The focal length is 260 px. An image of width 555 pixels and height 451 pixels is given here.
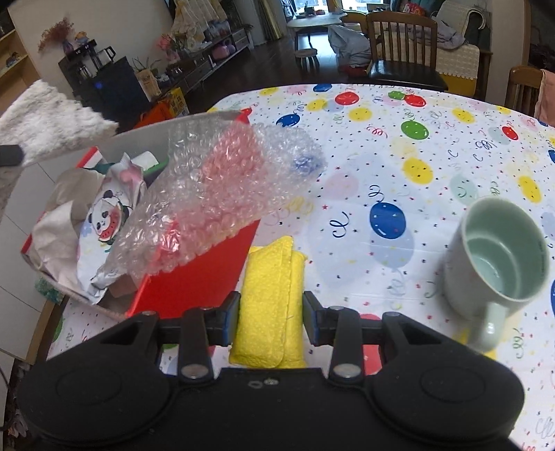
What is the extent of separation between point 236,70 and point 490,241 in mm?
3521

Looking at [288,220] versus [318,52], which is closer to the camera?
[288,220]

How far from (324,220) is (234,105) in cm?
36.3

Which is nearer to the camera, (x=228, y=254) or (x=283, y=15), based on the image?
(x=228, y=254)

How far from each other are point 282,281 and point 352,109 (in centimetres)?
35.7

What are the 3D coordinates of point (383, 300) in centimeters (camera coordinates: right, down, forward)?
(9.4, 5.4, 20.1)

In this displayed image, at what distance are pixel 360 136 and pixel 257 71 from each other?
115.47 inches

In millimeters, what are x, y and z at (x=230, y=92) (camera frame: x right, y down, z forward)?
(-443, -1522, 2394)

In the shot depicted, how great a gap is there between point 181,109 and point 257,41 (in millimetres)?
2542

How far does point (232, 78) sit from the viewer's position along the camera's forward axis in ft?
8.714

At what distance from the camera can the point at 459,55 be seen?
989 mm

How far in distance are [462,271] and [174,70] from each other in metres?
3.004

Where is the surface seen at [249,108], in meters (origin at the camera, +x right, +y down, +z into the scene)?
(-0.043, -0.249, 0.457)

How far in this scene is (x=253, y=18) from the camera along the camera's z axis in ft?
10.396

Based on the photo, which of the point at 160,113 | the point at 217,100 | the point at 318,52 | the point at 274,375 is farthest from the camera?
the point at 318,52

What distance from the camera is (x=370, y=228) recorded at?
24.5cm

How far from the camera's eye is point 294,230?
0.267 metres

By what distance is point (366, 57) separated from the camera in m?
1.723

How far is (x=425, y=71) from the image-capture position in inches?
41.64

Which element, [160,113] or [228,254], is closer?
[228,254]

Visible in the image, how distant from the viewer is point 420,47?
105.5 cm

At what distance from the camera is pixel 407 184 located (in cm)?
26.4

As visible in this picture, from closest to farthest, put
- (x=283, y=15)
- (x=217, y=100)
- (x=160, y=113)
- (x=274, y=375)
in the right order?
(x=274, y=375) < (x=160, y=113) < (x=217, y=100) < (x=283, y=15)
